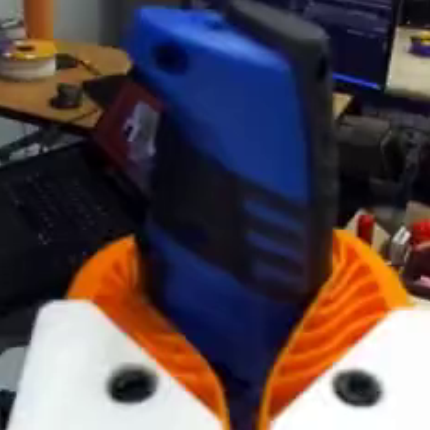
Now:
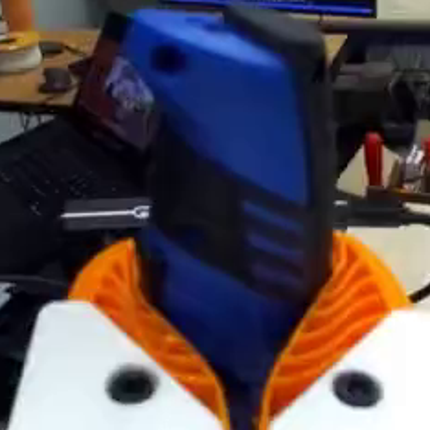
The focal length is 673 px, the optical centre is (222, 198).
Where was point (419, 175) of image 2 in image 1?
[403, 261]
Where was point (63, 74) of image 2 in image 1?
[76, 92]
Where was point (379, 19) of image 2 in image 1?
[387, 89]
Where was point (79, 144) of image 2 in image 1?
[89, 175]
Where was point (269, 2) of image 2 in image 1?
hidden
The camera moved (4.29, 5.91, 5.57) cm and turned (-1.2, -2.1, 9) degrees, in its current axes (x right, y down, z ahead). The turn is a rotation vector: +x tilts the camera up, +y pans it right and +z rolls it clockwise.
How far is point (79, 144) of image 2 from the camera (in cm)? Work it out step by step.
In image 1: (89, 175)
Lens distortion: small
Corrected for the turn = (89, 175) rotated by (1.2, 2.1, -9) degrees = (111, 180)
Disparity in y = 180 - 144 = 36 px
Pixels from centre = 180 - 198 = -18 px
Depth = (focal length * move down - pixels from centre * move ahead) / disparity = (673 * 5.91 - (-18) * 5.57) / 36 = (3977.43 - (-100.26)) / 36 = 4077.69 / 36 = 113.3 cm
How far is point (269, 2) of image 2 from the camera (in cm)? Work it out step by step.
In image 1: hidden, so can't triangulate
Depth by eye ~ 152.3 cm
